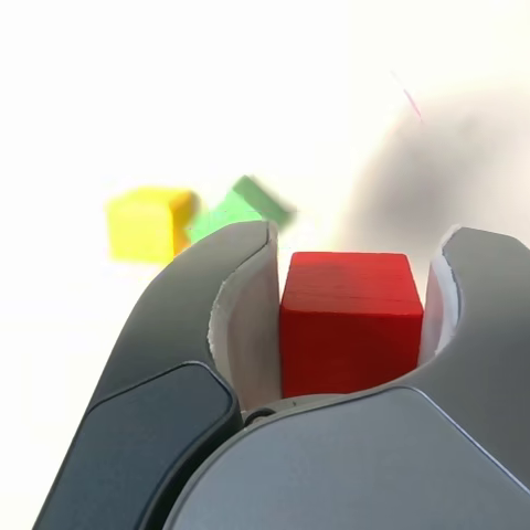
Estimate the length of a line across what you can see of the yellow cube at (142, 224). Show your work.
Physical size: about 4.3 cm
Edge pixels: (108, 222), (184, 228)
Size in pixels = sqrt((184 - 108)^2 + (228 - 222)^2) = 76 px
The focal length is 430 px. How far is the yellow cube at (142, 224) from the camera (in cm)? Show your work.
Depth = focal length * physical size / size in pixels = 430 * 4.3 / 76 = 24.3 cm
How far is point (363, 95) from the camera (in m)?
0.24
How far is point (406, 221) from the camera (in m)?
0.27
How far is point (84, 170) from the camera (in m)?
0.28
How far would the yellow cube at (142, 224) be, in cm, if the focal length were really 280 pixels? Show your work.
Depth = focal length * physical size / size in pixels = 280 * 4.3 / 76 = 15.8 cm
